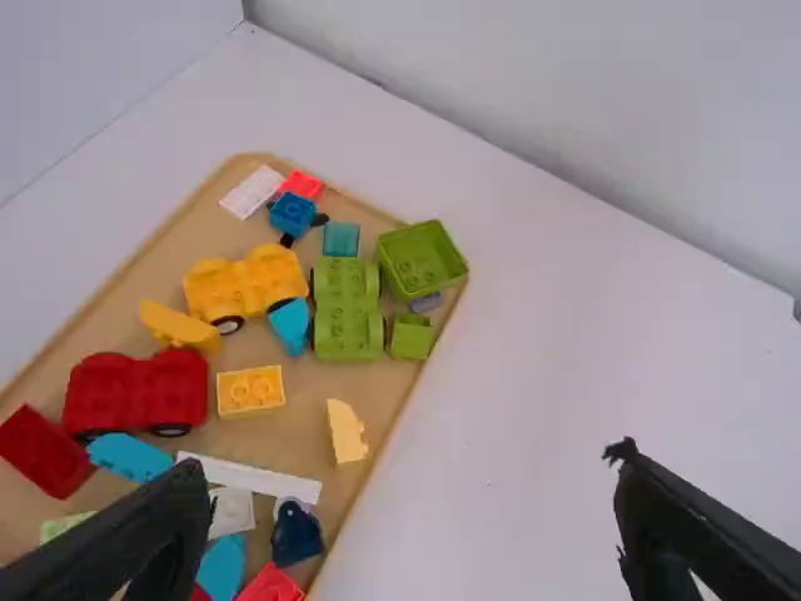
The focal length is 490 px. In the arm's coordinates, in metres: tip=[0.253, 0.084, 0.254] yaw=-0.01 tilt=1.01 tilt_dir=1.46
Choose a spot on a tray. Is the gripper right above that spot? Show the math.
Tray: pixel (307, 390)
Going straight down, the gripper lands at: (349, 569)
Gap right in the picture ≈ -0.042 m
Gap up in the picture ≈ 0.129 m
Picture right, in the arm's axes = (cos(yaw), sin(yaw)) = (cos(-0.01), sin(-0.01)) = (1.000, -0.010)
Picture up, in the arm's axes = (-sin(yaw), cos(yaw)) = (0.010, 1.000)
Move = gap right × picture right + gap up × picture up = -0.042 × (1.000, -0.010) + 0.129 × (0.010, 1.000) = (-0.041, 0.129) m
Goal = tip + move = (0.253, 0.084) + (-0.041, 0.129) = (0.212, 0.213) m
Distance to move = √((-0.041)² + 0.129²) = 0.135 m
Lined up (within 0.02 m)? 0.135 ≥ 0.02, so no
